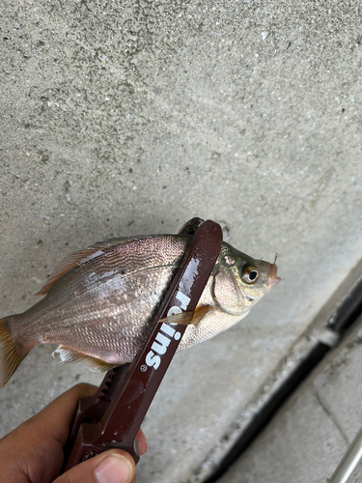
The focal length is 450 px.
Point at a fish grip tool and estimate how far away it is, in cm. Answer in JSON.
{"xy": [148, 363], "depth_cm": 26.8}
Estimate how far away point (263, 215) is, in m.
0.392
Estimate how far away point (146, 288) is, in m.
0.279
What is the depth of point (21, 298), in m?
0.362
